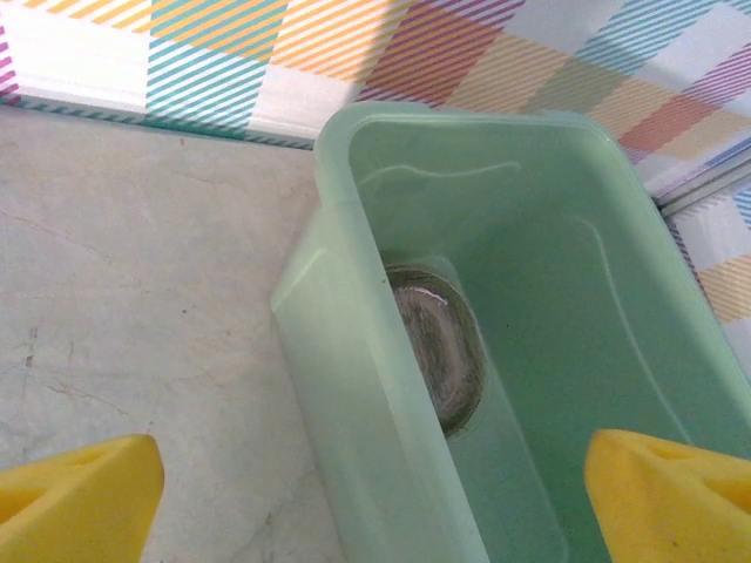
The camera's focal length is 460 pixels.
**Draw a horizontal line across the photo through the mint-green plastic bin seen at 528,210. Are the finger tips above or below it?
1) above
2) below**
2) below

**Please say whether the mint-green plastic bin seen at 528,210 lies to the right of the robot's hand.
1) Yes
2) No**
1) Yes

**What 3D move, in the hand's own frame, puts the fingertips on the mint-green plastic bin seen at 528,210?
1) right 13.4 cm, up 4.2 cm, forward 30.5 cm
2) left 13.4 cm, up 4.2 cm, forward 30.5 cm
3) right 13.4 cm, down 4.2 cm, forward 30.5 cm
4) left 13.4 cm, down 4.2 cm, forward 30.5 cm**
3) right 13.4 cm, down 4.2 cm, forward 30.5 cm

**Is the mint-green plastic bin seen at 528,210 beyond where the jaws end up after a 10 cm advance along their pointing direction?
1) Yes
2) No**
1) Yes

